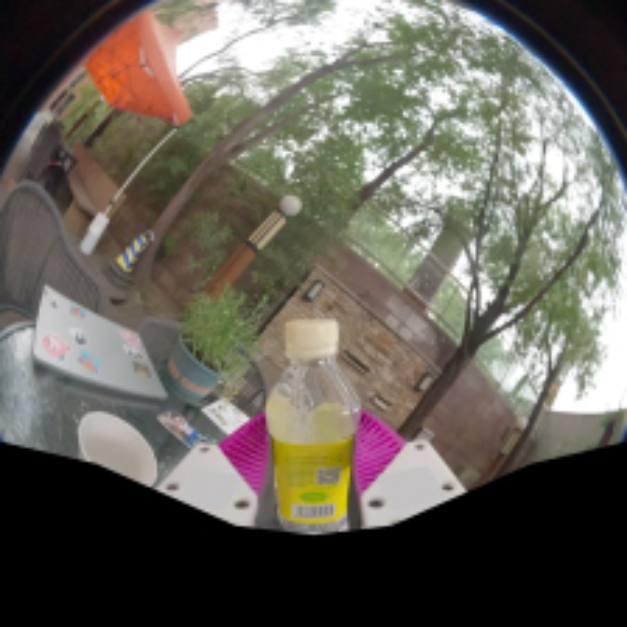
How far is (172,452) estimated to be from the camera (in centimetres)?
30.7

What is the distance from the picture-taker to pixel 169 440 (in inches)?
12.82

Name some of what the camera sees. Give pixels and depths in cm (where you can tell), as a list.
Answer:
- silver laptop (90, 351)
- clear plastic bottle (312, 435)
- red canopy (141, 62)
- potted green plant (214, 337): 48.8 cm
- glass table (43, 393)
- white cup (118, 440)

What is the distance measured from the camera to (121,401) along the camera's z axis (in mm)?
293

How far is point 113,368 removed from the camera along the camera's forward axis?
315 millimetres

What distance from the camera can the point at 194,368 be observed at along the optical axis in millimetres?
460

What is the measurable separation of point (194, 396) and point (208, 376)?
70 millimetres

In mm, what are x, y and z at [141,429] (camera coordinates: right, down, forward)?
(-287, 194, 288)

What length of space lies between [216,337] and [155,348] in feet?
0.733

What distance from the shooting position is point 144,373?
39.8cm

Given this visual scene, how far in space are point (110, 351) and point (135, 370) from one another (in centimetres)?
6.9

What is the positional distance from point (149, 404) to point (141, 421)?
0.199 feet

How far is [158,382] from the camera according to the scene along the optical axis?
0.422m

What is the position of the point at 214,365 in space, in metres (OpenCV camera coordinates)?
(-0.217, 0.114, 0.487)

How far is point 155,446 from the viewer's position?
283 mm
